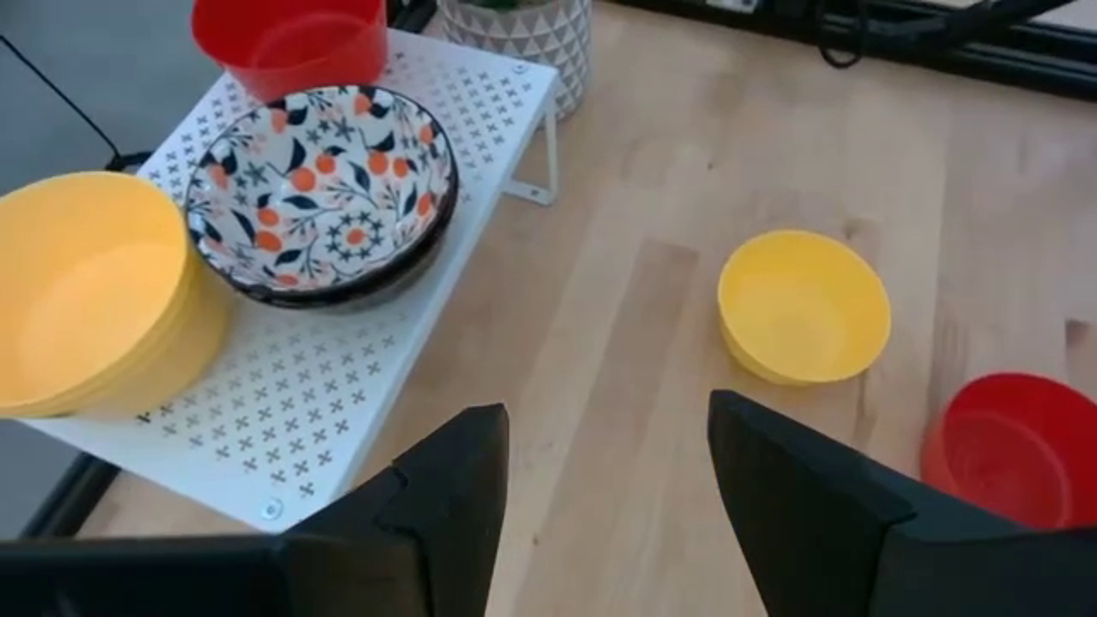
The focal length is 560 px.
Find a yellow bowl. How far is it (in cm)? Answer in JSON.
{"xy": [806, 307], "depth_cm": 43.8}
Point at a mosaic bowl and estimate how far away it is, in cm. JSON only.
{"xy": [321, 191], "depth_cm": 29.8}
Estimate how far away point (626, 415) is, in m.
0.412
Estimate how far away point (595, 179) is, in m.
0.507
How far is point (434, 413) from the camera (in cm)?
41.7
